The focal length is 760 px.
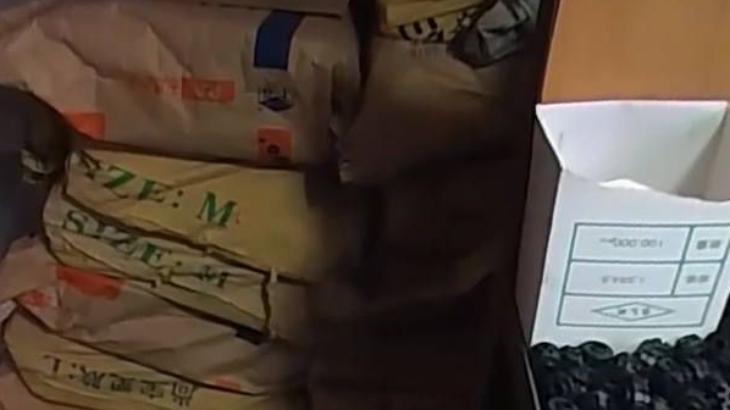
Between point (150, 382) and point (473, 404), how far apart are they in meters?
0.528

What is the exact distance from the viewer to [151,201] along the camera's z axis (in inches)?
39.96

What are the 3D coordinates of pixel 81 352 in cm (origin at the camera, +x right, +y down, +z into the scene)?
(-47.8, 24.7, 121.8)

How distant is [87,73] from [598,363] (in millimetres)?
699

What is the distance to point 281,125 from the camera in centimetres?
94.3

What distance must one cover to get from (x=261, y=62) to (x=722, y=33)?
57.4cm

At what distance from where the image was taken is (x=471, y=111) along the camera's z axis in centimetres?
92.0

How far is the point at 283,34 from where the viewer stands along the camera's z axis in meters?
0.945

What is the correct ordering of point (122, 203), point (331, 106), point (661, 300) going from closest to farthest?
point (661, 300), point (331, 106), point (122, 203)

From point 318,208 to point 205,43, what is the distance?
26.1cm

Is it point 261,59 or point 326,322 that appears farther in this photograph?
point 326,322

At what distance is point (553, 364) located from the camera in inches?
19.96

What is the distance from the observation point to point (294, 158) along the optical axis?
38.49 inches

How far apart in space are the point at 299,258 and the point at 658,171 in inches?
23.17

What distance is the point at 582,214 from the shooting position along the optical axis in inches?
18.18

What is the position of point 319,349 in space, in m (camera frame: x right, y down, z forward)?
(-0.072, 0.223, 1.155)

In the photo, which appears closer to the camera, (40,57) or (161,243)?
(40,57)

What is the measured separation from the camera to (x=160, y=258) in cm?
109.2

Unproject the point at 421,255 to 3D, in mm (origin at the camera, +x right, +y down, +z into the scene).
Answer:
(74, 69, 1030)

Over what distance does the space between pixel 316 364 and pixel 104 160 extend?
17.71 inches

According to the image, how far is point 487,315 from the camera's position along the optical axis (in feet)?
3.504

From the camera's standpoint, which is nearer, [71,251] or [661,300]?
[661,300]

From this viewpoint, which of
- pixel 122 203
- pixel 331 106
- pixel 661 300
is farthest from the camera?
pixel 122 203
